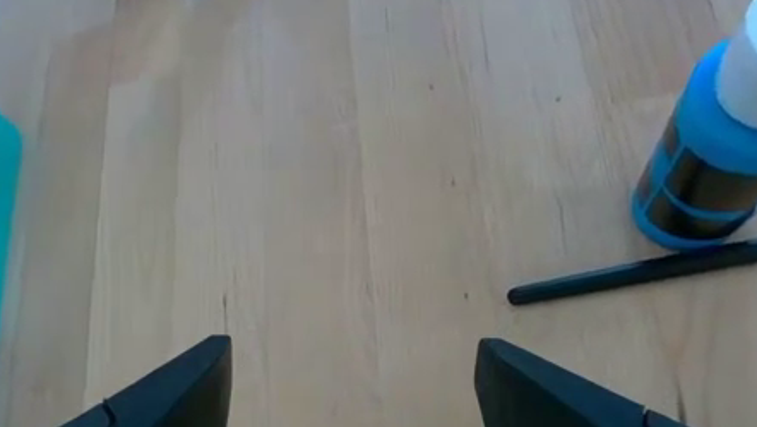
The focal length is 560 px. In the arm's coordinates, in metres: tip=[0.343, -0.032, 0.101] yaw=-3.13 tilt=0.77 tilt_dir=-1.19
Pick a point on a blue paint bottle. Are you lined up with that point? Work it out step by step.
Blue paint bottle: at (740, 122)
Spot straight below the gripper: (426, 413)
Offset right in the picture ≈ 0.086 m
Offset up in the picture ≈ 0.053 m
Picture right, in the arm's axes = (cos(yaw), sin(yaw)) = (cos(-3.13), sin(-3.13)) = (-1.000, -0.012)
Picture up, in the arm's axes = (-sin(yaw), cos(yaw)) = (0.012, -1.000)
Move = offset right × picture right + offset up × picture up = 0.086 × (-1.000, -0.012) + 0.053 × (0.012, -1.000) = (-0.085, -0.054) m
New position = tip + move = (0.343, -0.032) + (-0.085, -0.054) = (0.258, -0.086) m
Distance to move = √((-0.085)² + (-0.054)²) = 0.101 m
Lined up (within 0.02 m)? 0.101 ≥ 0.02, so no
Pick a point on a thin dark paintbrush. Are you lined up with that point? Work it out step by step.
Thin dark paintbrush: at (682, 268)
Spot straight below the gripper: (426, 413)
Offset right in the picture ≈ 0.090 m
Offset up in the picture ≈ 0.044 m
Picture right, in the arm's axes = (cos(yaw), sin(yaw)) = (cos(-3.13), sin(-3.13)) = (-1.000, -0.012)
Picture up, in the arm's axes = (-sin(yaw), cos(yaw)) = (0.012, -1.000)
Move = offset right × picture right + offset up × picture up = 0.090 × (-1.000, -0.012) + 0.044 × (0.012, -1.000) = (-0.089, -0.045) m
New position = tip + move = (0.343, -0.032) + (-0.089, -0.045) = (0.254, -0.077) m
Distance to move = √((-0.089)² + (-0.045)²) = 0.100 m
Lined up (within 0.02 m)? 0.100 ≥ 0.02, so no
